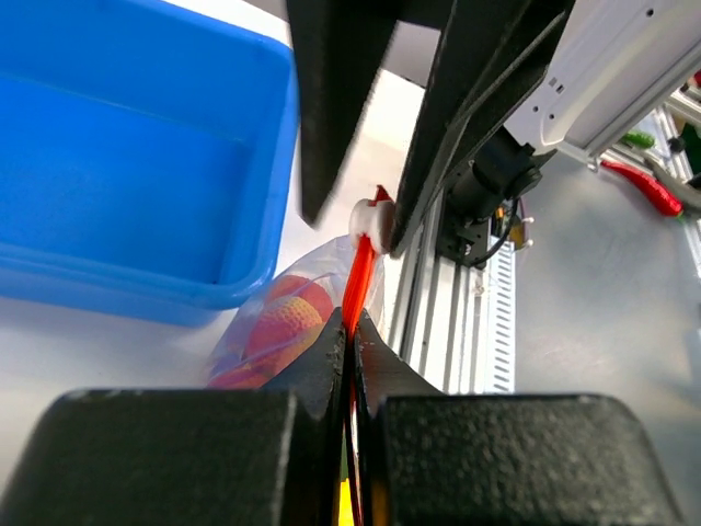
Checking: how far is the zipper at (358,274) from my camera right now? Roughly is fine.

13 centimeters.

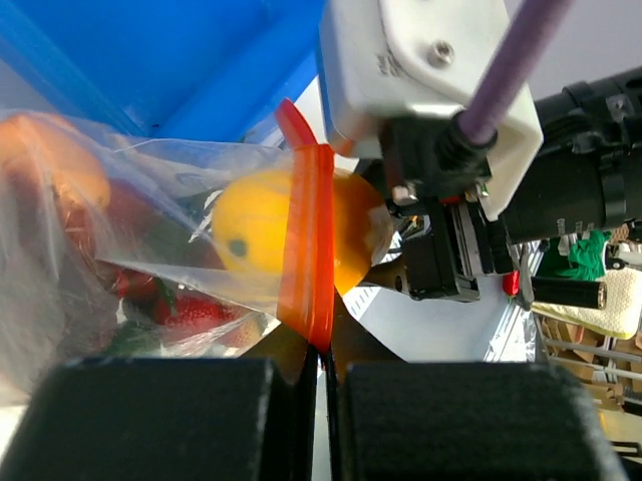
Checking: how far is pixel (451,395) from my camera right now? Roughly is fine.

3 centimeters.

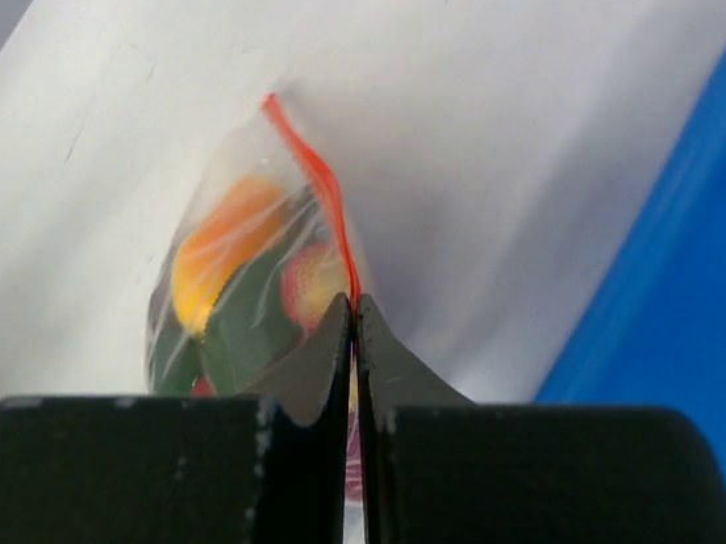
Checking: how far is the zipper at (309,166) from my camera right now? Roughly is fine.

36 centimeters.

